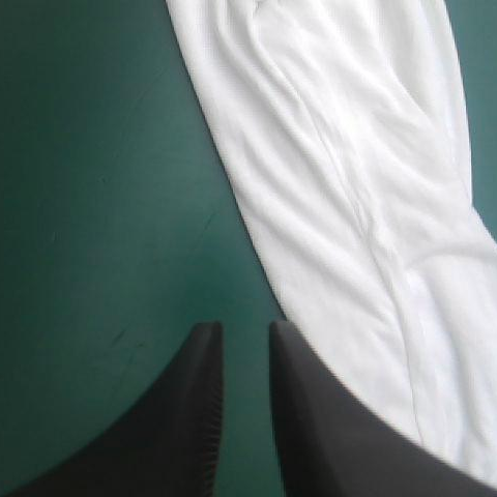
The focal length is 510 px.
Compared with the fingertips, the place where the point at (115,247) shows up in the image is higher.
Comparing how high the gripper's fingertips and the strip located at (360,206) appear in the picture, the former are lower.
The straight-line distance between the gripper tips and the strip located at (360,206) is 8 inches.
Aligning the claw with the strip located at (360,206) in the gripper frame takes 3 inches to the right and 1 inch down.
